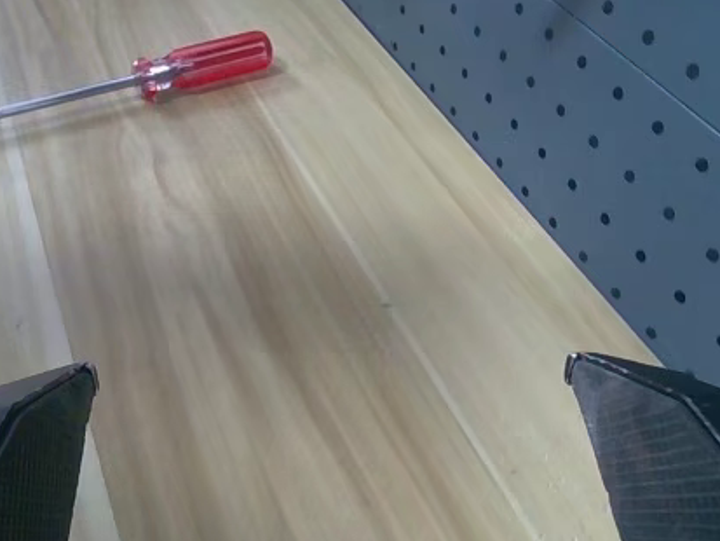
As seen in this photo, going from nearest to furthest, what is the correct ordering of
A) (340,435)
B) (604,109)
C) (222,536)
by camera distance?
(222,536)
(340,435)
(604,109)

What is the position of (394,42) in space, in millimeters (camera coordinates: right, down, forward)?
(20, -145, 453)

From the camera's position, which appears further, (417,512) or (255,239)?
(255,239)

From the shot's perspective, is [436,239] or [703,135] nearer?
[703,135]

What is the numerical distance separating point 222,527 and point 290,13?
14.45 inches

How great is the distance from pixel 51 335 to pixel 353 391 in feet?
0.425

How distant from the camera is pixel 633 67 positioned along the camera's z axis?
0.955ft

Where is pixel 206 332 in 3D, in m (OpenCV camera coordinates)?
(-0.066, 0.026, 0.288)

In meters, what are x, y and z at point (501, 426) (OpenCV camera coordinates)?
(0.056, 0.063, 0.281)

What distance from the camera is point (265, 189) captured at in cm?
35.5

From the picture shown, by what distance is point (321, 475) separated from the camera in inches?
9.96

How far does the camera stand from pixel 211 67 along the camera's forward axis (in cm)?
40.4

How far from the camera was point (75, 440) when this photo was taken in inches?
3.59

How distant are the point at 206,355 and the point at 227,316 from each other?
2.2 centimetres

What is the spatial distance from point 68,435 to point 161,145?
302 mm

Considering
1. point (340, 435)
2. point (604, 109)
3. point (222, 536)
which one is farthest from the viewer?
point (604, 109)

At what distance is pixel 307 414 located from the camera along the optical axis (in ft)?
0.884

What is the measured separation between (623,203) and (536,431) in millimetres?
107

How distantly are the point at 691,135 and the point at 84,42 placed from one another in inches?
13.81

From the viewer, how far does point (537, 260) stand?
34.8cm

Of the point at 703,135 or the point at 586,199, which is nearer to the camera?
the point at 703,135

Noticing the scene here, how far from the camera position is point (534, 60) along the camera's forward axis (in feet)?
1.120

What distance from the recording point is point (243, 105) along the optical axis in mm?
402
